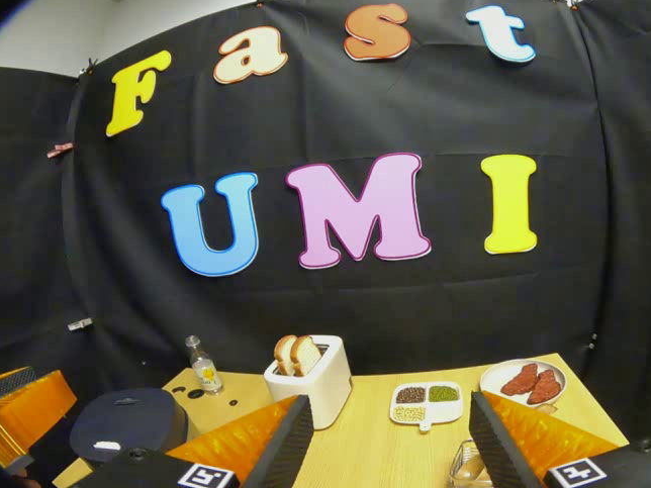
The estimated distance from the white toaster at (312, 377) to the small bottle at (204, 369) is 35.6 centimetres.
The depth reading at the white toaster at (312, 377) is 57.8 centimetres.
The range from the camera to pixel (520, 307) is 82.5 centimetres.
